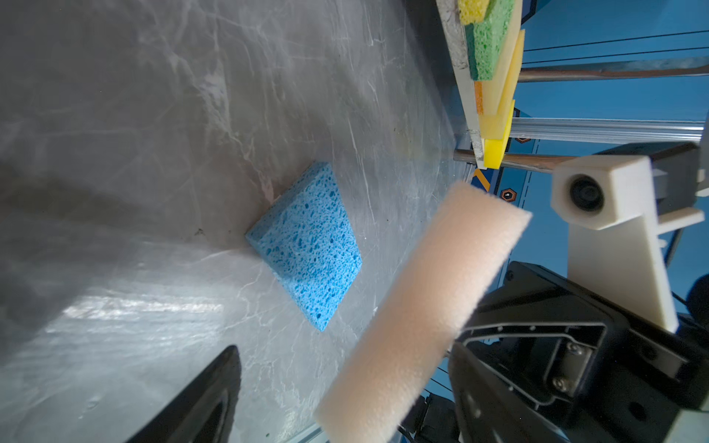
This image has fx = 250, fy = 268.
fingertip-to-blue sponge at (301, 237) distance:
9 centimeters
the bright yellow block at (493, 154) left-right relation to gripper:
right
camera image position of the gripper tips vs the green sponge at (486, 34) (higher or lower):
lower
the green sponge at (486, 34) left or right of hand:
right
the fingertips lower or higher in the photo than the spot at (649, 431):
higher
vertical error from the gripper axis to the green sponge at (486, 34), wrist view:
up by 12 centimeters
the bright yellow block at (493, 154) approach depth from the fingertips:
36 centimeters
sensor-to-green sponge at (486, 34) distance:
20 centimeters
